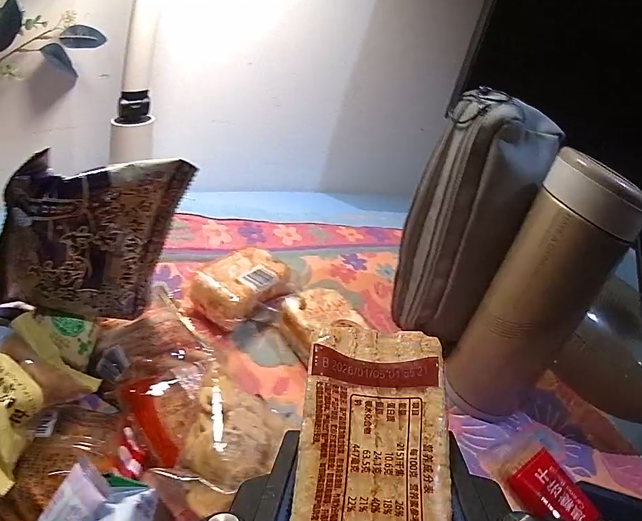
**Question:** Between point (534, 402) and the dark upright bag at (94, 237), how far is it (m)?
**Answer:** about 0.346m

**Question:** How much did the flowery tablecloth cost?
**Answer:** The photo can't tell me what the tablecloth cost.

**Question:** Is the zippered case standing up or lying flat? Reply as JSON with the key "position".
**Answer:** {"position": "standing up"}

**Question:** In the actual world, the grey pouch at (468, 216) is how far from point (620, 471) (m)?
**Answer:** about 0.251m

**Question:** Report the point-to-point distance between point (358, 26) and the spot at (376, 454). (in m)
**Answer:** about 0.520m

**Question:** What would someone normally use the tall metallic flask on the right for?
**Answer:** It is normally used for carrying drinks and keeping them hot or cold.

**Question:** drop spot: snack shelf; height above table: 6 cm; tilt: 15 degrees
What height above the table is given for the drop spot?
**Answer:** The height given for the drop spot is 6 cm above the table.

